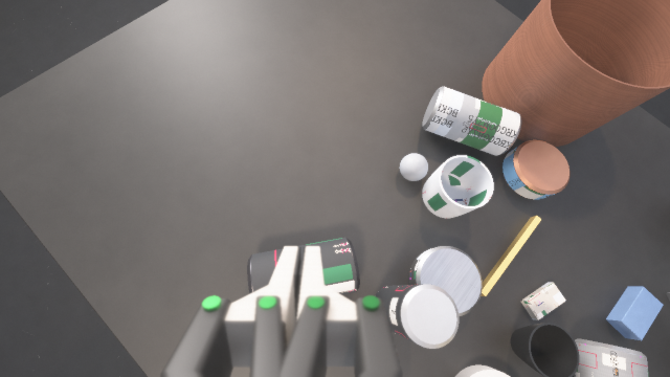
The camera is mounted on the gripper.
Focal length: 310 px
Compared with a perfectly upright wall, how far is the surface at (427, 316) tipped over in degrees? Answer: About 90 degrees.
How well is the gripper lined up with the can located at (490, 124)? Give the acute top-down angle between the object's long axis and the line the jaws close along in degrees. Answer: About 20 degrees.
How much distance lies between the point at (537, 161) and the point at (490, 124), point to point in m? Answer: About 0.095 m.
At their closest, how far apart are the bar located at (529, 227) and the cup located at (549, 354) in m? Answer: About 0.053 m.
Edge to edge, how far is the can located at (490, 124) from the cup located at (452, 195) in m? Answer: About 0.044 m.
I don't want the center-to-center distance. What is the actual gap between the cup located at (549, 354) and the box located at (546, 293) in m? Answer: About 0.012 m.
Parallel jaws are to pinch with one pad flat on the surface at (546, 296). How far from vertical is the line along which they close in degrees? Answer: About 0 degrees.
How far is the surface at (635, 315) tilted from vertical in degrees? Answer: About 90 degrees.
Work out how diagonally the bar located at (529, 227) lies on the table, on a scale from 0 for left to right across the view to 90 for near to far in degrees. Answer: About 46 degrees.
